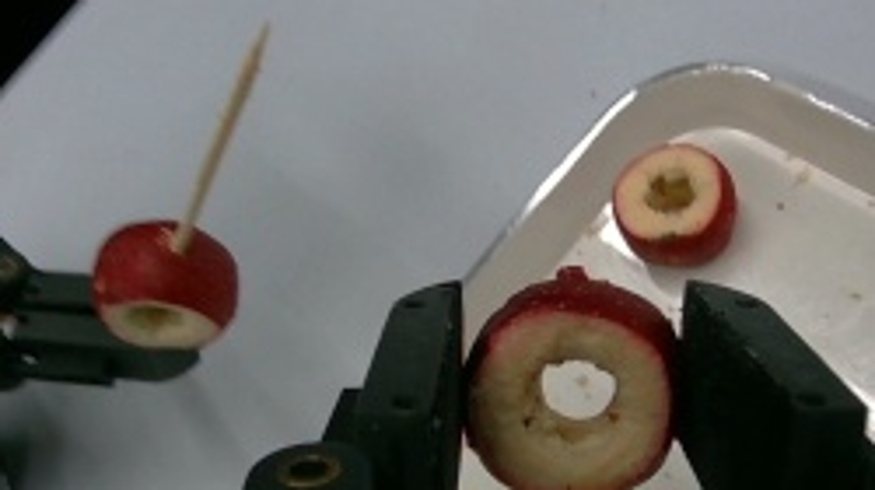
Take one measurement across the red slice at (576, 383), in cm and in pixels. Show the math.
Physical span ≈ 2.2 cm
Edge pixels: (470, 383), (670, 383)
Span in pixels = 670 − 470 = 200 px
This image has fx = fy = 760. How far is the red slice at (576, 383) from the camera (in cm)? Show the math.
Depth = focal length × physical span ÷ span in pixels = 760 × 2.2 ÷ 200 = 8.4 cm
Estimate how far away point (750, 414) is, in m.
0.078
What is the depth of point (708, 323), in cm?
8.9
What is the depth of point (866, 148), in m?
0.169
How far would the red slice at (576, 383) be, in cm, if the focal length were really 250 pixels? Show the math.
Depth = focal length × physical span ÷ span in pixels = 250 × 2.2 ÷ 200 = 2.8 cm
